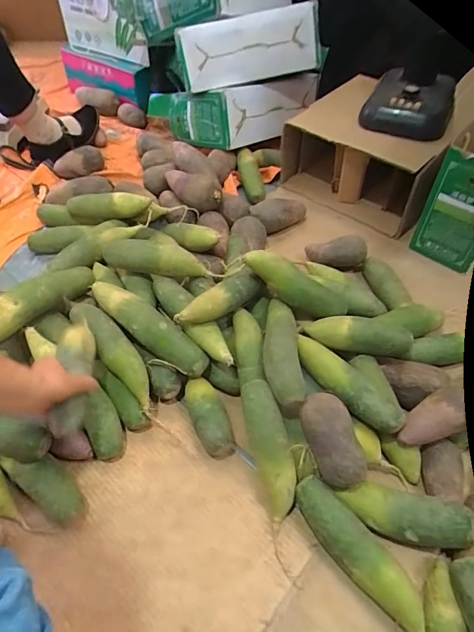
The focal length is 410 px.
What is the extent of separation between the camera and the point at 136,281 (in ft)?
2.511

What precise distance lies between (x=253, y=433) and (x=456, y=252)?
0.633 metres

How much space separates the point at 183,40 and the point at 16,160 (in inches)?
22.20

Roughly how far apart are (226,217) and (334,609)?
0.768 meters

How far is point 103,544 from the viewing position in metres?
0.556

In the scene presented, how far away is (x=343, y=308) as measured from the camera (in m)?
0.693

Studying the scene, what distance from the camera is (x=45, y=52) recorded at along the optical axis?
5.373ft

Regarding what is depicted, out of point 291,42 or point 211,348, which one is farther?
point 291,42

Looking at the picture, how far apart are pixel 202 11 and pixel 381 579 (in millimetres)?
1213

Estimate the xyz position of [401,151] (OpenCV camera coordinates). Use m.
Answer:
(0.393, -0.391, 0.975)

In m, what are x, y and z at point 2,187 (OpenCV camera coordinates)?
(-0.669, -0.368, 1.155)

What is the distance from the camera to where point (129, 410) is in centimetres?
63.9

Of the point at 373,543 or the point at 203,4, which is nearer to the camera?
the point at 373,543

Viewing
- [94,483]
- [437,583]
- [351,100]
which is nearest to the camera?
[437,583]

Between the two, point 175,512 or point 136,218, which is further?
point 136,218

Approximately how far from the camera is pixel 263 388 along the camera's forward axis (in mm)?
606

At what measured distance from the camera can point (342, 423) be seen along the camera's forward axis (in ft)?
1.850

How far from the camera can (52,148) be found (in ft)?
3.837

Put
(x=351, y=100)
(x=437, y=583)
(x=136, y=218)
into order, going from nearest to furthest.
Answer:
(x=437, y=583), (x=136, y=218), (x=351, y=100)

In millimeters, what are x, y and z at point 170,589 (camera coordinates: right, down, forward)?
(-88, 361, 530)

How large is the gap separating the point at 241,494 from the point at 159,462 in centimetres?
13.7

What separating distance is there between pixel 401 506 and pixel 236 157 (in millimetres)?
933

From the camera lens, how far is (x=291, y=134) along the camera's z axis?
39.14 inches
